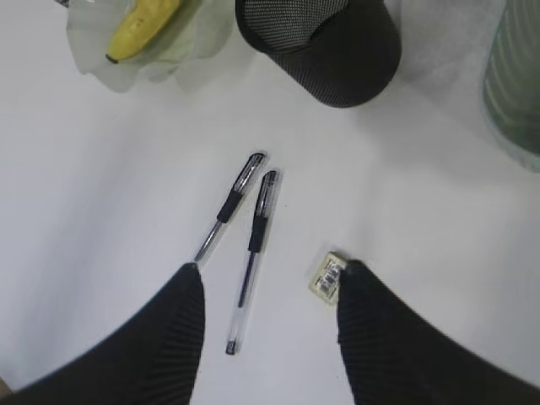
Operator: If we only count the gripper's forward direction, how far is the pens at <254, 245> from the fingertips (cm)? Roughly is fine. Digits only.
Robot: 19
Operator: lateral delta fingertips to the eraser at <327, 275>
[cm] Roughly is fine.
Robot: 5 right
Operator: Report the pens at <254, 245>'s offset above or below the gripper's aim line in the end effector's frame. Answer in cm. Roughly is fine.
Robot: 11 down
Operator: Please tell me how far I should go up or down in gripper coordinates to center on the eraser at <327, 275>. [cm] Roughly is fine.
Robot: 11 down
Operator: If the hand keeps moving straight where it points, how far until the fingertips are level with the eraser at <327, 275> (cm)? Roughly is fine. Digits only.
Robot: 15
